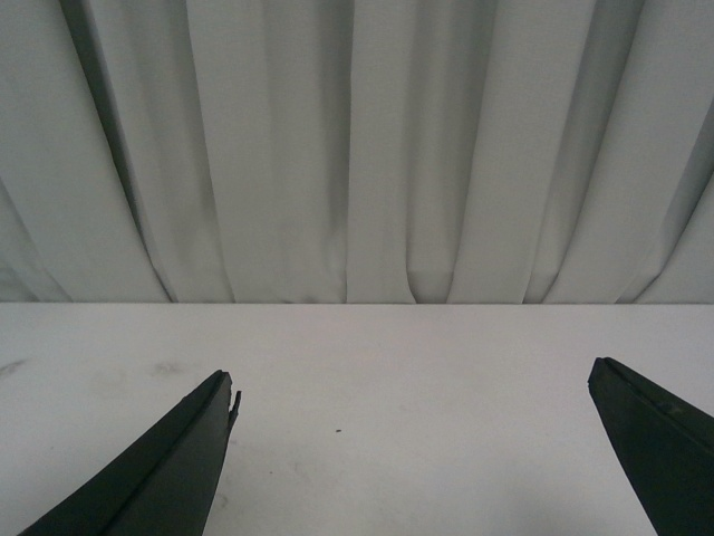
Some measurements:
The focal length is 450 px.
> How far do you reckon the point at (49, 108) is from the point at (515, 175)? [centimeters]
47.0 cm
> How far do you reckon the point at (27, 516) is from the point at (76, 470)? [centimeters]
4.3 cm
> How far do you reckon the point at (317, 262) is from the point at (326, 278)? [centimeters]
2.9 cm
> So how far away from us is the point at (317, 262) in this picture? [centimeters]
53.9 cm
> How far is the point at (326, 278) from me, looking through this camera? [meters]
0.559 m
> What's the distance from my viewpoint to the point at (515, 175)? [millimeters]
453 mm
